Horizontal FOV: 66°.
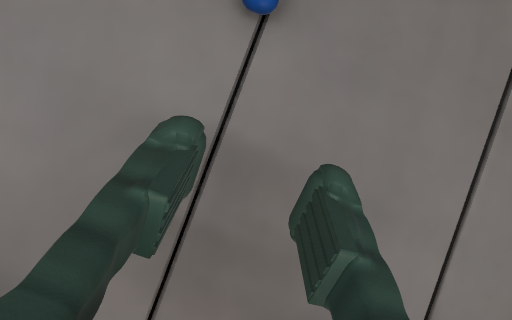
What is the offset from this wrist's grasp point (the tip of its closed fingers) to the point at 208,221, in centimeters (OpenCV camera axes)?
(-2.4, 2.6, 7.7)

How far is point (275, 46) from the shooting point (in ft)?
0.712

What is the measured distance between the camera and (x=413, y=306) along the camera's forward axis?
231 millimetres

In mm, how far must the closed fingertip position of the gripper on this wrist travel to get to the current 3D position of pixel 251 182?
81

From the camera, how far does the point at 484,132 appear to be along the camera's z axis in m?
0.236

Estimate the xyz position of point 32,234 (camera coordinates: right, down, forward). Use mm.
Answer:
(-113, 38, 200)

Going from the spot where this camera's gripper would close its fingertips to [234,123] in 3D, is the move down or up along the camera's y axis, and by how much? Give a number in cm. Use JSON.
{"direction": "up", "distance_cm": 2.6}

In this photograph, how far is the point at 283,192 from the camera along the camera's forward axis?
219 millimetres

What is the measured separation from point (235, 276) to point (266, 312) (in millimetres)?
27

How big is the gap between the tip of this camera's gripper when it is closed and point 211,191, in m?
0.081

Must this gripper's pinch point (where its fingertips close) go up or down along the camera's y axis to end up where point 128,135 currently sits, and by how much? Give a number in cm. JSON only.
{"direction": "up", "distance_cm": 1.9}

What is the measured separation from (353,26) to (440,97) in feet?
0.217

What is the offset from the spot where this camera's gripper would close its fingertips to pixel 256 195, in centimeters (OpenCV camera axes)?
(0.2, 1.3, 8.1)

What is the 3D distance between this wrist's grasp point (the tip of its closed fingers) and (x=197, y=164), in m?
0.020

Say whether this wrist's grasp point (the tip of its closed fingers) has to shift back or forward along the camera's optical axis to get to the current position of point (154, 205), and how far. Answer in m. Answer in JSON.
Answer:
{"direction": "back", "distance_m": 0.040}

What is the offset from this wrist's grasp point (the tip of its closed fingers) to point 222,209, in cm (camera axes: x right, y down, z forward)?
(-1.6, 2.0, 7.8)

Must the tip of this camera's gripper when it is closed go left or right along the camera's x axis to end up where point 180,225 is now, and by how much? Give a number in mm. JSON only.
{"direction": "left", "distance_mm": 38}

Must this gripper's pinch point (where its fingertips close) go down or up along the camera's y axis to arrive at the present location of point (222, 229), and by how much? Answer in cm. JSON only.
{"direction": "down", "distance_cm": 3.1}

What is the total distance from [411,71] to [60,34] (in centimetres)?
19.2

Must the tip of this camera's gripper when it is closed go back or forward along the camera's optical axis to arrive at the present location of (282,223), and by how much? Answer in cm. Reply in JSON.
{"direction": "forward", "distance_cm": 8.3}
